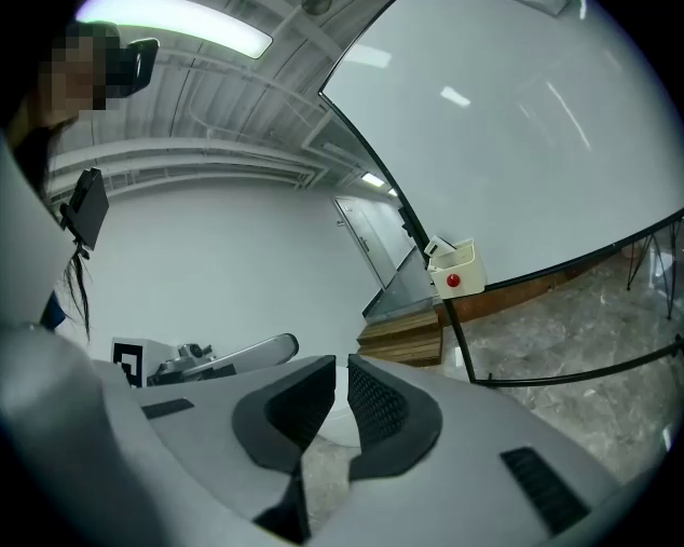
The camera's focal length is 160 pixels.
The spot at pixel (366,369) lies at roughly 7.9 cm from the camera.
The spot at pixel (429,390) lies at roughly 5.5 cm from the camera.
The spot at pixel (317,406) lies at roughly 7.8 cm from the camera.
The spot at pixel (373,388) lies at roughly 7.1 cm from the camera.
The spot at pixel (315,418) lies at roughly 7.5 cm from the camera.
